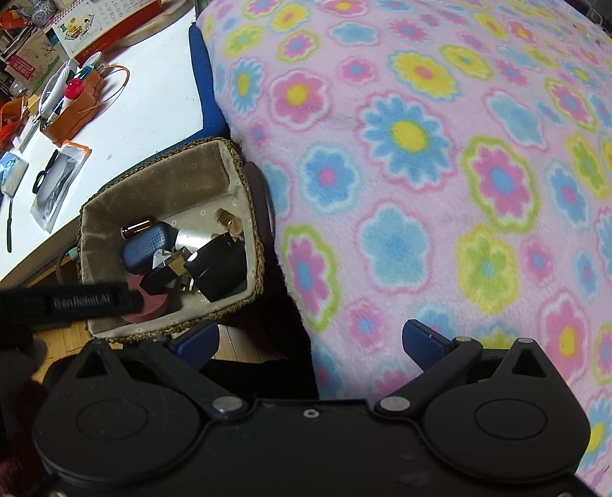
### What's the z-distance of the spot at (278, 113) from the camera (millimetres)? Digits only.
227

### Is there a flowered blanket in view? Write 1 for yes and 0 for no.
1

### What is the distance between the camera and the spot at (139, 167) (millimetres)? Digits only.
278

